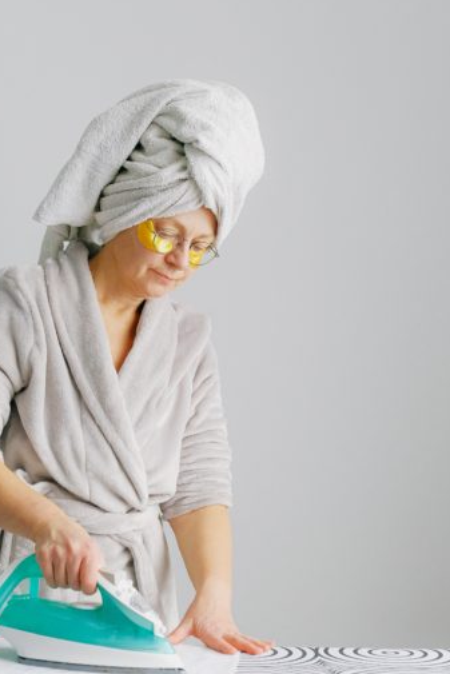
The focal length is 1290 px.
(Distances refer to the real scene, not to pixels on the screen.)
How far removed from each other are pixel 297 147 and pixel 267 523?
777 millimetres

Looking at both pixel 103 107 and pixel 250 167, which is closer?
pixel 250 167

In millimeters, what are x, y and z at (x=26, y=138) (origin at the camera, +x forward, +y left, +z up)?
(2596, 398, 397)

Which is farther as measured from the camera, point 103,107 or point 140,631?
point 103,107

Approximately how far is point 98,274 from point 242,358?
2.59 ft

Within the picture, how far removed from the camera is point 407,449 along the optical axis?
8.76ft

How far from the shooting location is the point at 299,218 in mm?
2682

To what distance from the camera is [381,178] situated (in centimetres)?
270

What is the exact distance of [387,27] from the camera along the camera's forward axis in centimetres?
273

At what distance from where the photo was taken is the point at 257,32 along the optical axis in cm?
270

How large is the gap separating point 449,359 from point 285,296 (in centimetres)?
36

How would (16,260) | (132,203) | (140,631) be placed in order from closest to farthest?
1. (140,631)
2. (132,203)
3. (16,260)

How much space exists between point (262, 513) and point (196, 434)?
28.0 inches

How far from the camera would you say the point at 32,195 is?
2.59 meters

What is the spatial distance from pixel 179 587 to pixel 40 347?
93cm

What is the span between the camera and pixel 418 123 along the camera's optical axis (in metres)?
2.72

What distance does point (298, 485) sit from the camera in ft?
8.69

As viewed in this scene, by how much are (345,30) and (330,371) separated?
707 mm

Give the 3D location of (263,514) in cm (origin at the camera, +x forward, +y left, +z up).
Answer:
(264, -8, -36)

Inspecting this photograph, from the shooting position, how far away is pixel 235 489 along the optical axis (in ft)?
8.63

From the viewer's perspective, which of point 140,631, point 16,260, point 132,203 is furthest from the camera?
point 16,260

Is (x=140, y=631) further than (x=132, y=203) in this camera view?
No

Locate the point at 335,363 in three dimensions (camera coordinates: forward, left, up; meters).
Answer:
(2.68, -0.23, -0.06)
